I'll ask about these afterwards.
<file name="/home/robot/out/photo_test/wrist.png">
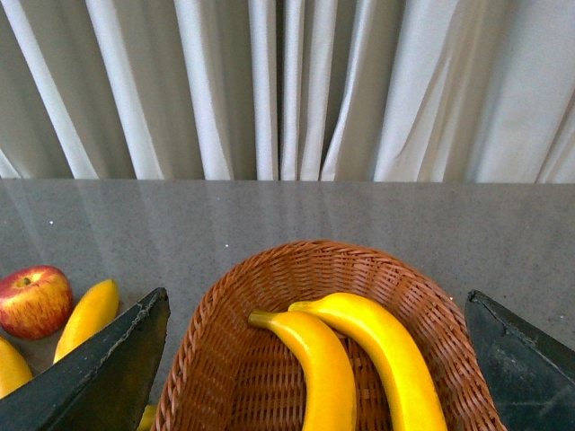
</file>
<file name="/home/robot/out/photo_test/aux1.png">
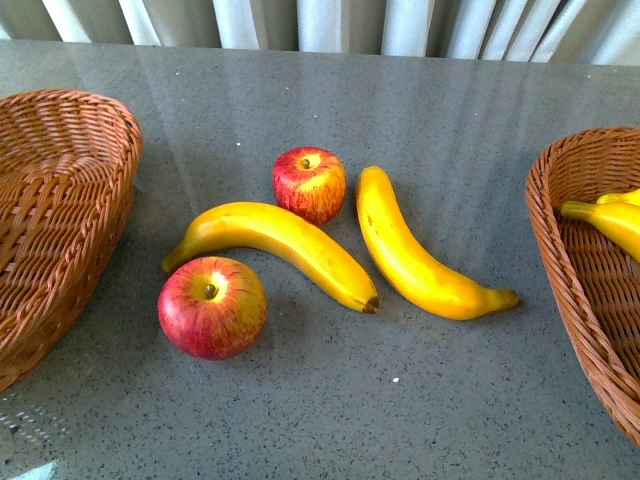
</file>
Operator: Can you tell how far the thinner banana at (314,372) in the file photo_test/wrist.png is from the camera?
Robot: 11.1 in
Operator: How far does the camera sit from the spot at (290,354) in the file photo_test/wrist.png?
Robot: 13.2 in
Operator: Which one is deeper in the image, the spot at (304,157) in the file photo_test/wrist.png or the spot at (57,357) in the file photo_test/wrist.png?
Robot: the spot at (304,157) in the file photo_test/wrist.png
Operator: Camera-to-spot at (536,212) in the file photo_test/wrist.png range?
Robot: 22.7 in
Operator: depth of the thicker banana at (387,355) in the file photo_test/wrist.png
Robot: 11.6 in
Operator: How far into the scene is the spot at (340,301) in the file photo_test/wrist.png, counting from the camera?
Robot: 13.5 in
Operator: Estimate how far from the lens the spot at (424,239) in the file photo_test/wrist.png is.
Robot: 20.3 in
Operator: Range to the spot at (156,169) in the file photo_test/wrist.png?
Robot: 26.4 in
